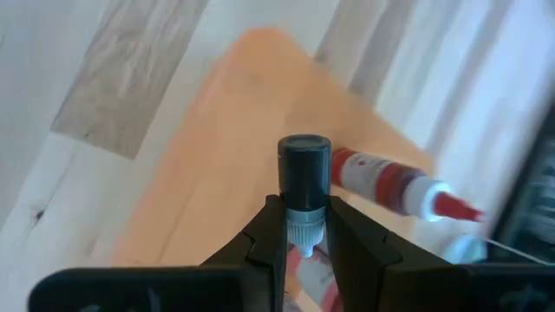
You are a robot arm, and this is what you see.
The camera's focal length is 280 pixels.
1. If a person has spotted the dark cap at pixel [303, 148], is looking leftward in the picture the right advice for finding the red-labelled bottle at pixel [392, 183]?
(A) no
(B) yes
A
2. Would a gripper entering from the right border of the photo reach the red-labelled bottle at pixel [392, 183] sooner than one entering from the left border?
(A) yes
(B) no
A
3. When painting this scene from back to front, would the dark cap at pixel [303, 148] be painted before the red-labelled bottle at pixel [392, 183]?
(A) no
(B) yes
A
